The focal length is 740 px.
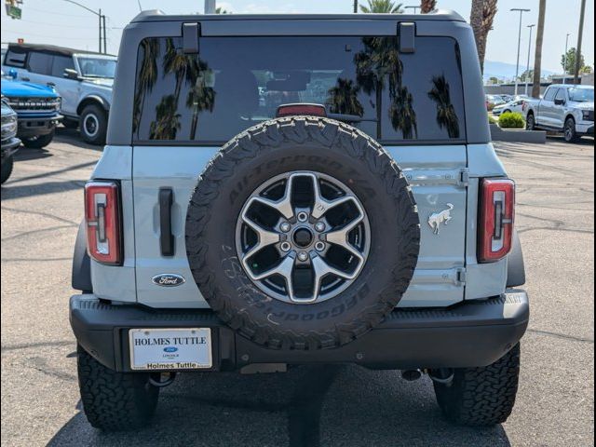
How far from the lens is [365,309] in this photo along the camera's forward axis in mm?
2783

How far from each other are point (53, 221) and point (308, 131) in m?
6.72

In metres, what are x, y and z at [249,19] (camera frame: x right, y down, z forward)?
(-0.21, -0.88, 3.17)

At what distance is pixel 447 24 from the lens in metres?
3.20

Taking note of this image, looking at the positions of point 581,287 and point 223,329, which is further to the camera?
point 581,287

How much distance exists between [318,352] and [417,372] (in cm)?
62

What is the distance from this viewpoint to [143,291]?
3125mm

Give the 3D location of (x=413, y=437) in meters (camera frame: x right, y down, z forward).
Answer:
(0.55, 1.02, 3.51)

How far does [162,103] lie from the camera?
10.4ft

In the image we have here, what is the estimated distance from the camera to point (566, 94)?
2455 cm

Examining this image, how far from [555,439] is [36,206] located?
7810mm

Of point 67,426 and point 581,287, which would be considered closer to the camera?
point 67,426

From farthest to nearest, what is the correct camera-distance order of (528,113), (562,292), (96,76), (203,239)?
1. (528,113)
2. (96,76)
3. (562,292)
4. (203,239)

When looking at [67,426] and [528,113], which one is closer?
[67,426]

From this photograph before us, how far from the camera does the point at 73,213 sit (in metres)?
9.23

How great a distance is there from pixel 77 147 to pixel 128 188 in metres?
14.1

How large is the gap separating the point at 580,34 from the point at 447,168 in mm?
49943

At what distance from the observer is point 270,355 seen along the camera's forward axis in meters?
3.00

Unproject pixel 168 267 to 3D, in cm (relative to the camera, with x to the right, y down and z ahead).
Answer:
(-55, 19, 311)

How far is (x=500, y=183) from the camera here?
3088 mm

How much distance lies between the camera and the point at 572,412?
12.6 ft

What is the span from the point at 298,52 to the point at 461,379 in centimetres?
169

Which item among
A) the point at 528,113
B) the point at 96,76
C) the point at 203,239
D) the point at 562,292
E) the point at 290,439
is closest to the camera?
the point at 203,239
